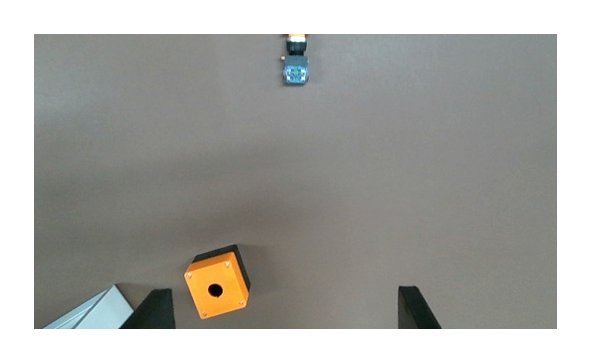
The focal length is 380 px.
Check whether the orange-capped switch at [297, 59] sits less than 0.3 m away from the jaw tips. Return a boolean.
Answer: False
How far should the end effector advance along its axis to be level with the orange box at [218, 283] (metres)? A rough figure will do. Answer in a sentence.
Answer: The forward offset of the orange box at [218, 283] from the gripper's fingertips along the approach axis is 0.38 m.
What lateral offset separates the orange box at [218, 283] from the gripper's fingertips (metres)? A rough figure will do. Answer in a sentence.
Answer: With respect to the gripper tips, the lateral displacement of the orange box at [218, 283] is 0.12 m left.
